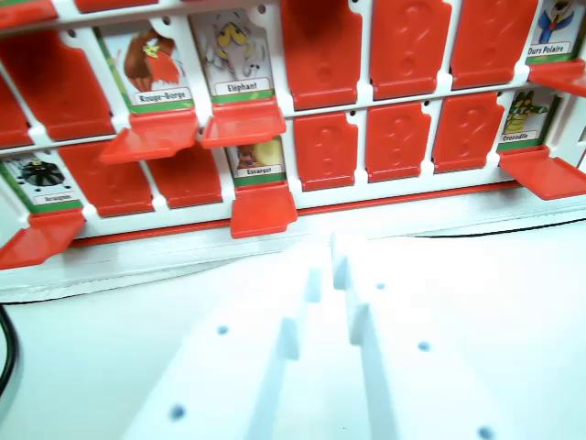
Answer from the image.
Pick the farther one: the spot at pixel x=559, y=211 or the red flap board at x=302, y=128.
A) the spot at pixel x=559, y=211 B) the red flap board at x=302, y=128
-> A
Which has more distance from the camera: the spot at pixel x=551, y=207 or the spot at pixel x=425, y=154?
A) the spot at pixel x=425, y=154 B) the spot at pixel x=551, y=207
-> B
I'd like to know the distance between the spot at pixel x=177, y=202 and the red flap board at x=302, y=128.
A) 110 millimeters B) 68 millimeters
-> B
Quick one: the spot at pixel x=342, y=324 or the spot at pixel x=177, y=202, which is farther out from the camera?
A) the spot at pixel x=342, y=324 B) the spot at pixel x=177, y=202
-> A
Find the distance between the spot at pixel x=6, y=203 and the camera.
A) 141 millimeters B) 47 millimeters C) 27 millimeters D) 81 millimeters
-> A
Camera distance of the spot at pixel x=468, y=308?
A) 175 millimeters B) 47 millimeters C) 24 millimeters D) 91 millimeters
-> A
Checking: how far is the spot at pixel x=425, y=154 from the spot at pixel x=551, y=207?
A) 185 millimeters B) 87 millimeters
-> B
